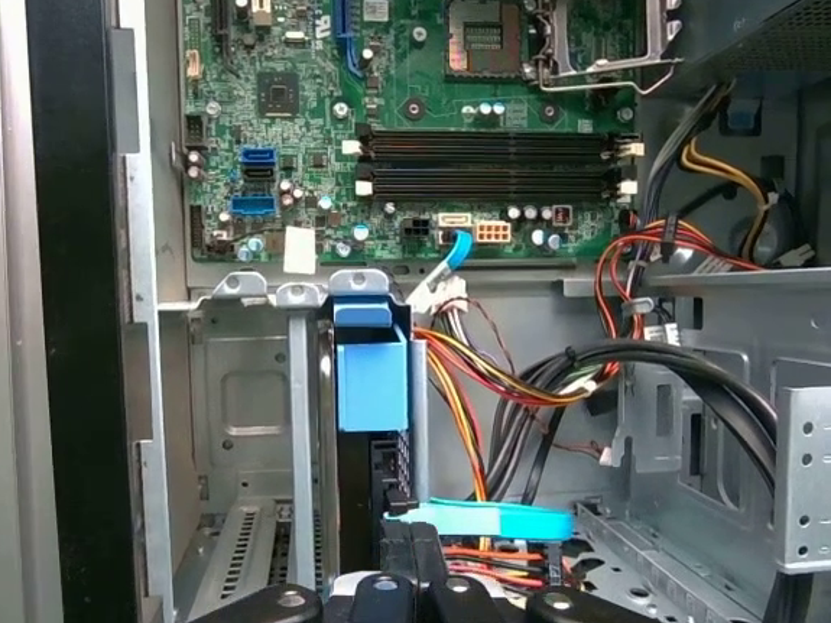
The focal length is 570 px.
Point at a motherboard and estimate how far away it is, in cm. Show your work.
Position in the image: (376, 116)
Edges: (185, 121), (632, 121)
Span in pixels = 632 - 185 = 447 px
Physical span: about 24.6 cm
Depth = focal length * physical span / span in pixels = 570 * 24.6 / 447 = 31.4 cm
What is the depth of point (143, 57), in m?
0.15
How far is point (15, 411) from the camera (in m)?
0.32
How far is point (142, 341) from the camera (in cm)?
15.7
